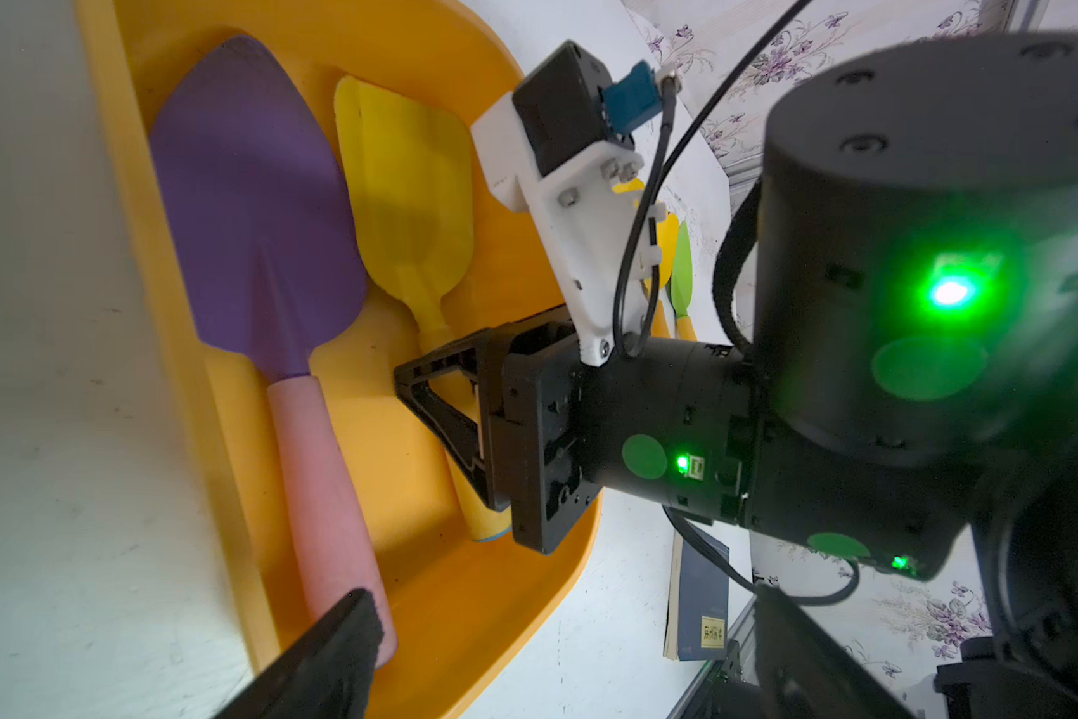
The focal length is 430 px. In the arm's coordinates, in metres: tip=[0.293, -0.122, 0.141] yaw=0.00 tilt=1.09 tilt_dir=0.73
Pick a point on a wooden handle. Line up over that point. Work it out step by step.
Wooden handle: pixel (334, 551)
Where the gripper would land: (331, 545)
Error right in the image: about 0.001 m
Error up in the image: about -0.002 m
Image right, in the arm's axes = (cos(yaw), sin(yaw)) = (cos(0.00), sin(0.00)) = (1.000, 0.000)
Image up, in the arm's axes = (-sin(yaw), cos(yaw)) = (0.000, 1.000)
Move = error right * image right + error up * image up = 0.001 * (1.000, 0.000) + (-0.002) * (0.000, 1.000) = (0.001, -0.002) m
Target = tip + move = (0.293, -0.122) + (0.001, -0.002) = (0.294, -0.124) m
Distance to move = sqrt(0.001^2 + (-0.002)^2) = 0.002 m
Lined up already (within 0.02 m)? 0.002 < 0.02, so yes
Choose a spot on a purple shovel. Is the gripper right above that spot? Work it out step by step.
Purple shovel: pixel (246, 163)
Where the gripper would land: (331, 545)
Error right in the image: about -0.036 m
Error up in the image: about 0.131 m
Image right, in the arm's axes = (cos(yaw), sin(yaw)) = (cos(0.00), sin(0.00)) = (1.000, 0.000)
Image up, in the arm's axes = (-sin(yaw), cos(yaw)) = (0.000, 1.000)
Move = error right * image right + error up * image up = -0.036 * (1.000, 0.000) + 0.131 * (0.000, 1.000) = (-0.036, 0.131) m
Target = tip + move = (0.293, -0.122) + (-0.036, 0.131) = (0.257, 0.009) m
Distance to move = sqrt((-0.036)^2 + 0.131^2) = 0.136 m
Lined up (within 0.02 m)? 0.136 >= 0.02, so no
